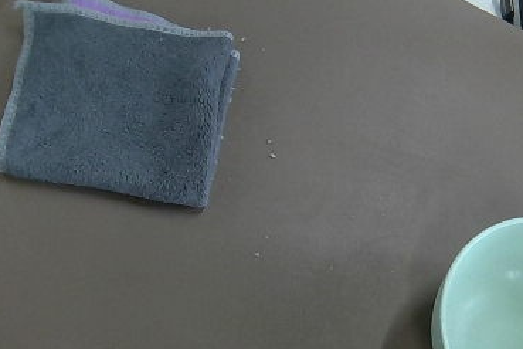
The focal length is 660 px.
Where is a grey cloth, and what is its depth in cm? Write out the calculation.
Position in the image: (118, 104)
Edge pixels: (15, 78), (226, 113)
Size in the image = sqrt((226 - 15)^2 + (113 - 78)^2) = 214 px
Real size ≈ 12.6 cm
Distance from the camera = focal length * real size / size in the image = 660 * 12.6 / 214 = 38.9 cm
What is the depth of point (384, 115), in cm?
44.8
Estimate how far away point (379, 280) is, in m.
0.41
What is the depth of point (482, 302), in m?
0.40
